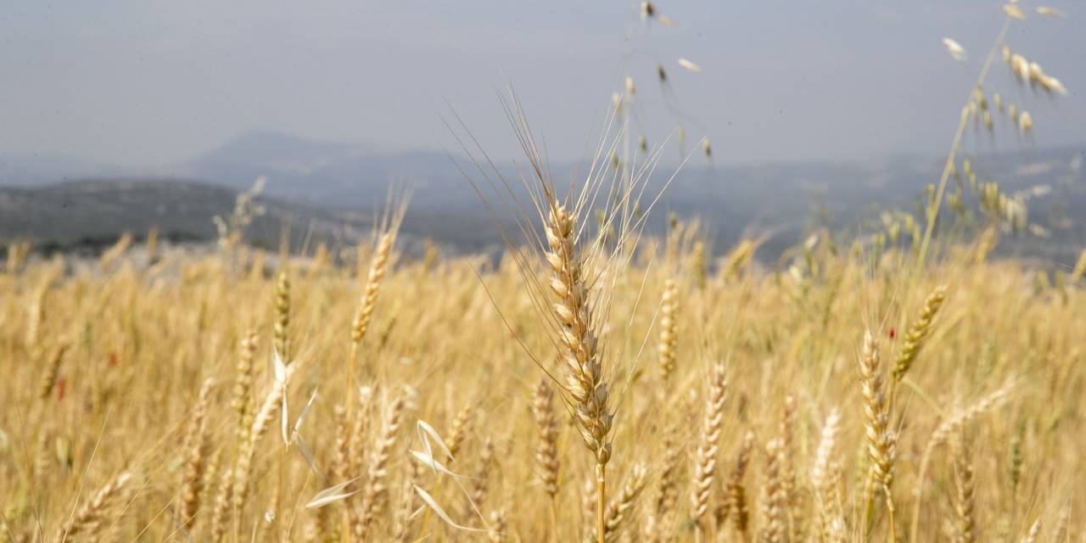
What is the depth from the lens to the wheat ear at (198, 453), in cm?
118.4
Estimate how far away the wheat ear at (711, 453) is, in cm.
114.8
